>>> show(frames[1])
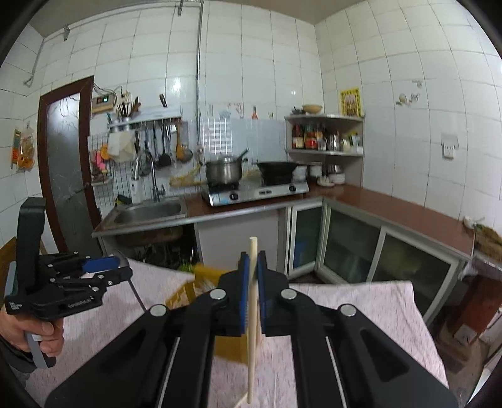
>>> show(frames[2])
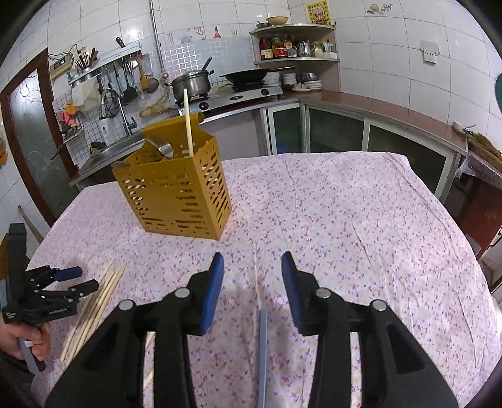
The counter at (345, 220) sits 26.2 cm from the camera.
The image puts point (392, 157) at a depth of 38.1 cm.
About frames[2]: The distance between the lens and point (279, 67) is 143.9 cm.
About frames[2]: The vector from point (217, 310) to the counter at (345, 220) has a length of 21.3 cm.
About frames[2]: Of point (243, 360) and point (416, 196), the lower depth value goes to point (243, 360).
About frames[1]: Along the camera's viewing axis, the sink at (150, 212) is 110.3 cm out.
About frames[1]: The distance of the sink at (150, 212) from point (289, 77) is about 172.8 cm.
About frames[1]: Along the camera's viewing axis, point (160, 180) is 134.1 cm out.
